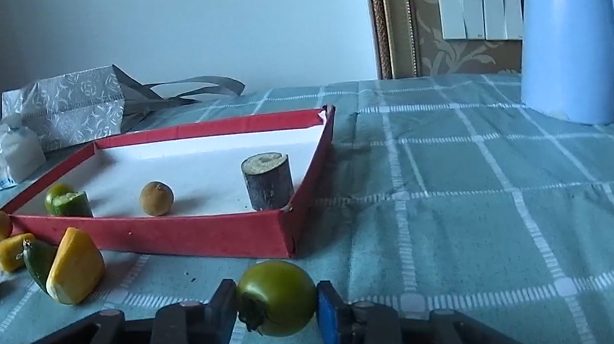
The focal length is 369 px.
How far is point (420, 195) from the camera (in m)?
0.254
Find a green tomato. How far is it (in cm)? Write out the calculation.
Position in the image: (277, 297)
Endpoints: (276, 259), (276, 337)
Apparent span = 337 - 259 = 78 px
Actual span: about 2.9 cm
Distance = focal length * actual span / apparent span = 369 * 2.9 / 78 = 13.7 cm
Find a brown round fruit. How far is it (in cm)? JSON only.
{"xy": [157, 197], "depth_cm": 28.4}
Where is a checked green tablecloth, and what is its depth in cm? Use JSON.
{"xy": [509, 229], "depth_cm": 20.0}
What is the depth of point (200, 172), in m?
0.359
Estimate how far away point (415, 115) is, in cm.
39.9
